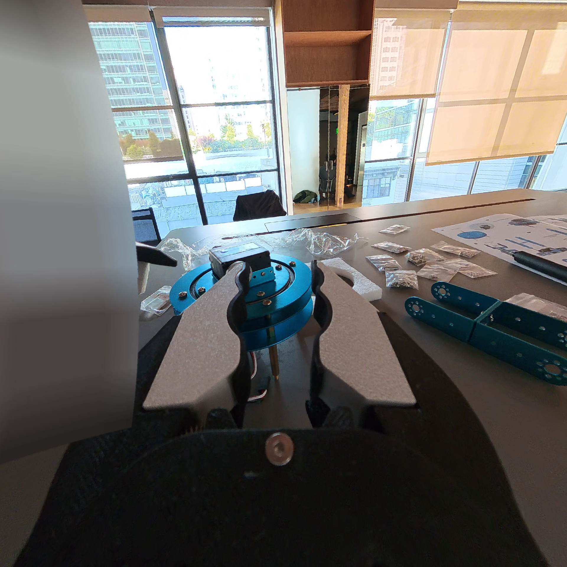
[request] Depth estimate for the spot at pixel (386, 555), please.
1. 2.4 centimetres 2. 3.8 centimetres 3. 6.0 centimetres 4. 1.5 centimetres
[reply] 2.
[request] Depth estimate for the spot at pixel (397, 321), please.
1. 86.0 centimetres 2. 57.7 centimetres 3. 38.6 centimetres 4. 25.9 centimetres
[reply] 4.
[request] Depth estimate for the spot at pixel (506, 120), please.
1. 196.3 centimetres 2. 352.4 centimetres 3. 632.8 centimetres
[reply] 2.
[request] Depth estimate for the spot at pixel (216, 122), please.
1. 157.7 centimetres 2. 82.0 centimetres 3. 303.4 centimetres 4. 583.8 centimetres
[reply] 3.
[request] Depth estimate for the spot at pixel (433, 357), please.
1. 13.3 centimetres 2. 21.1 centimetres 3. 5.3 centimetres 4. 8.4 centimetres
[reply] 2.
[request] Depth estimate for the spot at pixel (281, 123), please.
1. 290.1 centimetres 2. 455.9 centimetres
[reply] 1.
